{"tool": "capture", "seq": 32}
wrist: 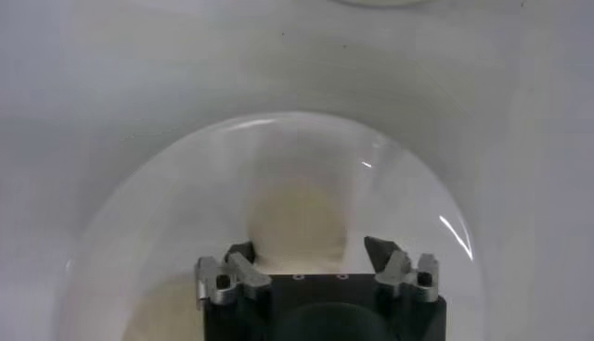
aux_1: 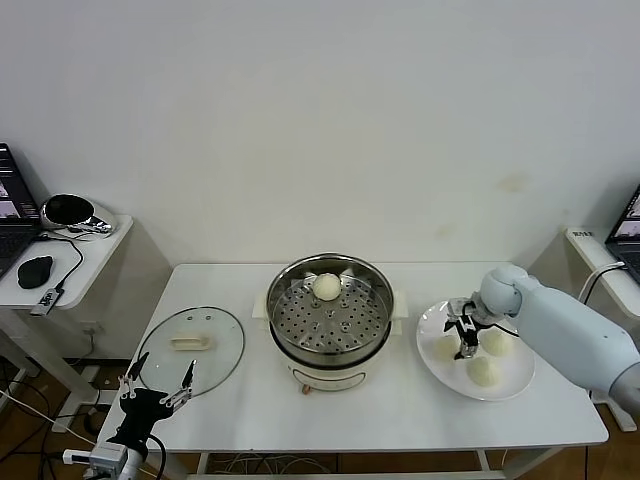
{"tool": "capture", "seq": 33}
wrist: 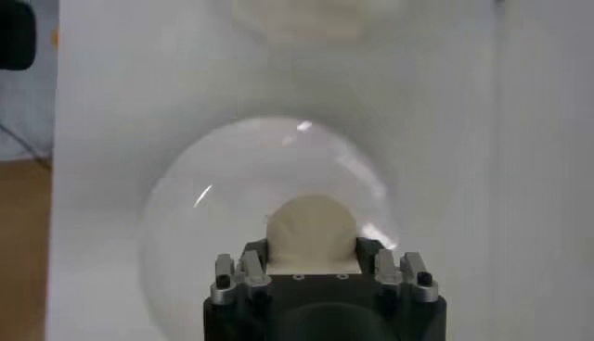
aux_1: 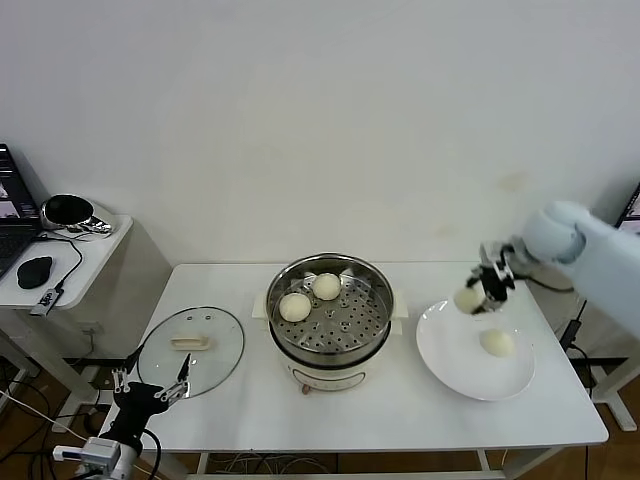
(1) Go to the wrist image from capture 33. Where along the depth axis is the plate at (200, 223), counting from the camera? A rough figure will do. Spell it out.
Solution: Thirty-six centimetres
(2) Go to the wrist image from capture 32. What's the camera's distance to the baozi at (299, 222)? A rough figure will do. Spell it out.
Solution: Twenty-four centimetres
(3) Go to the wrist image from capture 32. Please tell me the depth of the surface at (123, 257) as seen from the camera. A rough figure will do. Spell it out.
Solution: Twenty-one centimetres
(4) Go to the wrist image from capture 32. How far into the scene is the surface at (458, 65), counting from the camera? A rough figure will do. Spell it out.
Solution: Twenty-seven centimetres
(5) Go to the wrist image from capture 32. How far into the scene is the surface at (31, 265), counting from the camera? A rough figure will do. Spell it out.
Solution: Twenty-one centimetres
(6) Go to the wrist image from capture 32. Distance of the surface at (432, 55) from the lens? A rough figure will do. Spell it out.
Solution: Twenty-six centimetres
